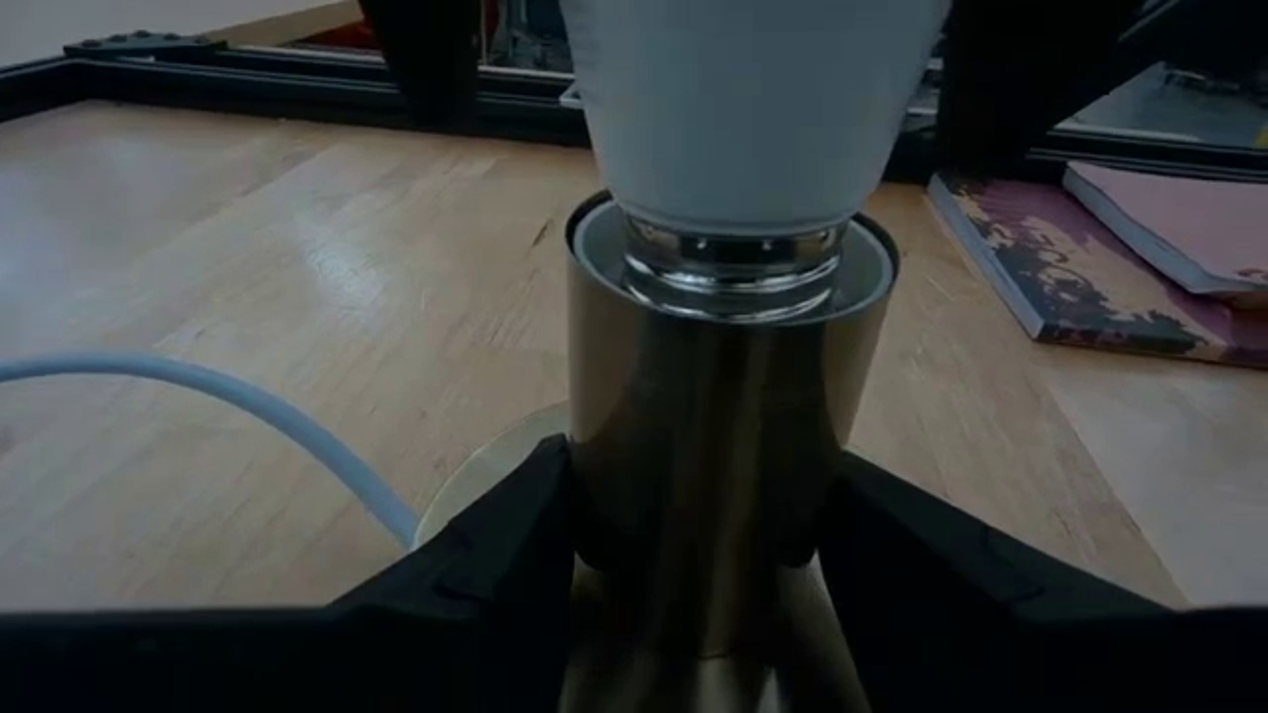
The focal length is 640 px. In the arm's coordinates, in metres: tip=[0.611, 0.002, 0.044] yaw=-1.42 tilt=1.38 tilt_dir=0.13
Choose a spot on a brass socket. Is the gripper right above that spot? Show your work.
Brass socket: pixel (726, 444)
Going straight down, the gripper lands at: (678, 592)
Offset right in the image ≈ -0.002 m
Offset up in the image ≈ -0.026 m, after correcting for the viewing angle (in raw pixels, the point is above the landing spot)
Image right, in the arm's axes = (cos(yaw), sin(yaw)) = (cos(-1.42), sin(-1.42)) = (0.150, -0.989)
Image up, in the arm's axes = (-sin(yaw), cos(yaw)) = (0.989, 0.150)
Move = offset right × image right + offset up × image up = -0.002 × (0.150, -0.989) + (-0.026) × (0.989, 0.150) = (-0.026, -0.002) m
New position = tip + move = (0.611, 0.002) + (-0.026, -0.002) = (0.585, 0.000) m
Length of the move = √((-0.026)² + (-0.002)²) = 0.026 m
Lined up (within 0.02 m)? 0.026 ≥ 0.02, so no
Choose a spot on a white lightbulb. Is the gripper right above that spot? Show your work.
White lightbulb: pixel (753, 90)
Going straight down, the gripper lands at: (678, 592)
Offset right in the image ≈ -0.005 m, after correcting for the viewing angle (in raw pixels, the point is right of the landing spot)
Offset up in the image ≈ -0.029 m, after correcting for the viewing angle (in raw pixels, the point is above the landing spot)
Image right, in the arm's axes = (cos(yaw), sin(yaw)) = (cos(-1.42), sin(-1.42)) = (0.150, -0.989)
Image up, in the arm's axes = (-sin(yaw), cos(yaw)) = (0.989, 0.150)
Move = offset right × image right + offset up × image up = -0.005 × (0.150, -0.989) + (-0.029) × (0.989, 0.150) = (-0.029, 0.001) m
New position = tip + move = (0.611, 0.002) + (-0.029, 0.001) = (0.582, 0.003) m
Length of the move = √((-0.029)² + 0.001²) = 0.029 m
Lined up (within 0.02 m)? 0.029 ≥ 0.02, so no
